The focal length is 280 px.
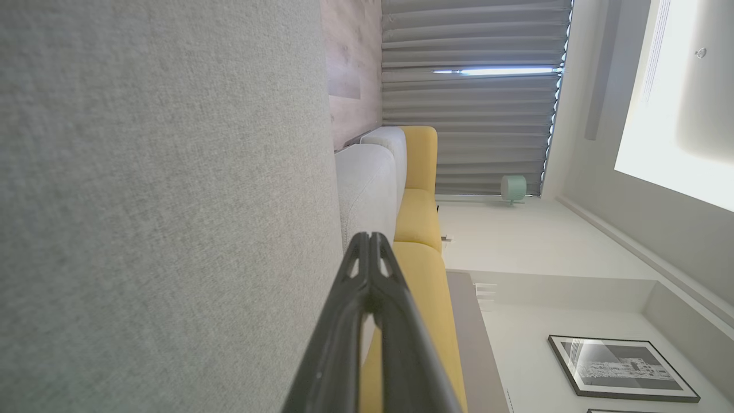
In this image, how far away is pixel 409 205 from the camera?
234.8 cm

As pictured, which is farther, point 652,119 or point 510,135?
point 510,135

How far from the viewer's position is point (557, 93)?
3.092 meters

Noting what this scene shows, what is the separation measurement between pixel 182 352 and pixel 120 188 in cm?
8.2

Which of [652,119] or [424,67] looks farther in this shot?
[424,67]

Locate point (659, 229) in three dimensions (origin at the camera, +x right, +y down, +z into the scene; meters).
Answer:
(2.241, 0.080, 2.039)

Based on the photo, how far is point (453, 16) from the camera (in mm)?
2990

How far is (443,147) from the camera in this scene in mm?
3507

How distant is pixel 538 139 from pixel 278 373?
3.900 metres

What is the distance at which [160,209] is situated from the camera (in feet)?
0.387

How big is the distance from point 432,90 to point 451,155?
80.2 cm

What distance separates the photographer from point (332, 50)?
1.480 metres

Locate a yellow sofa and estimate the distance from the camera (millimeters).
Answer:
[421,218], 2069 millimeters

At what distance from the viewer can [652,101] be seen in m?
2.277

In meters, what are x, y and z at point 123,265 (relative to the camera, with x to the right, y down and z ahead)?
(-0.093, 0.018, 0.104)

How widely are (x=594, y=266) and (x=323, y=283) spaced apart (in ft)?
7.825

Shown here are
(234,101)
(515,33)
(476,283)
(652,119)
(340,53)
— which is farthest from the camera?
(515,33)

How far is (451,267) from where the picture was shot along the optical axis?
203.8cm
